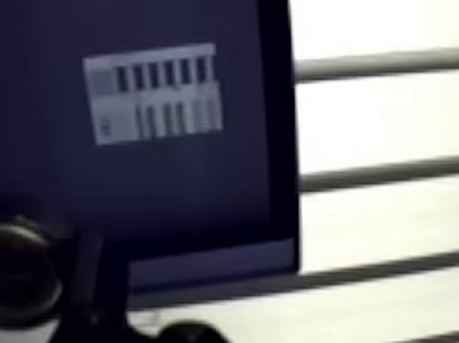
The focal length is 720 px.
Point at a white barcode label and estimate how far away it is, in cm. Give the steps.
Location: (152, 86)
Edges: (90, 102), (217, 86)
Size in the image = sqrt((217 - 90)**2 + (102 - 86)**2) = 128 px
True size ~ 5.0 cm
Depth = focal length * true size / size in the image = 720 * 5.0 / 128 = 28.1 cm
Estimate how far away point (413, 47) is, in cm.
27.5
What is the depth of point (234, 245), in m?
0.286
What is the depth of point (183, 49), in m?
0.268
